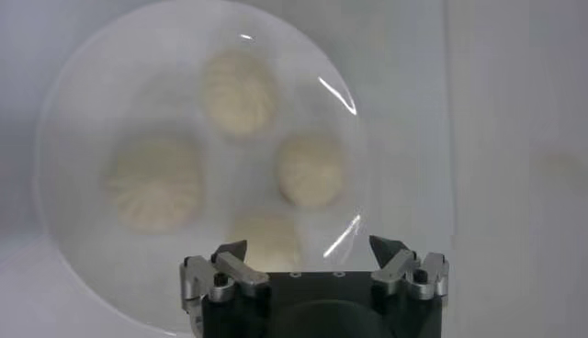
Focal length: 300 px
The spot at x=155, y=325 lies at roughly 9.8 inches from the camera.
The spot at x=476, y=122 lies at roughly 17.5 inches from the camera.
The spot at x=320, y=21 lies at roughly 14.7 inches from the camera.
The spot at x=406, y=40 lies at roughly 17.3 inches from the camera.
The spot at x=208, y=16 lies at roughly 11.3 inches from the camera.
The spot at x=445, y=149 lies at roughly 18.4 inches from the camera.
